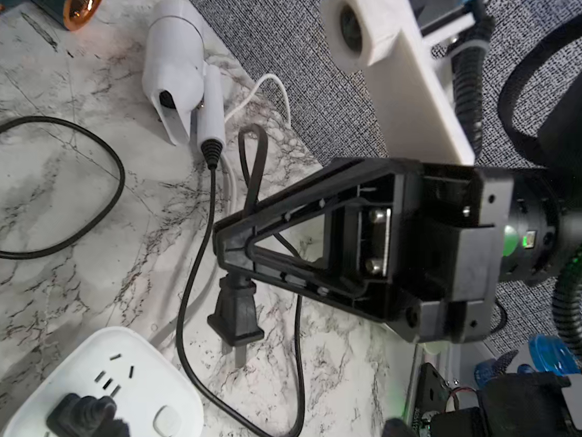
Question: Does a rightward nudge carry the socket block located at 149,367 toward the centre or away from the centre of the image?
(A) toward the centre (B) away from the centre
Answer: A

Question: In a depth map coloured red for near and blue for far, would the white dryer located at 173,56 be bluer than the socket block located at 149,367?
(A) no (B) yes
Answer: B

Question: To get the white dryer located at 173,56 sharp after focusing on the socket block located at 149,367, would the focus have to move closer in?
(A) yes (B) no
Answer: B

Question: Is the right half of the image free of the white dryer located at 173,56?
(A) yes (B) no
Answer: A

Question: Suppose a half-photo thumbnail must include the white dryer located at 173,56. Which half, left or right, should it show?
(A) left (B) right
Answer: A

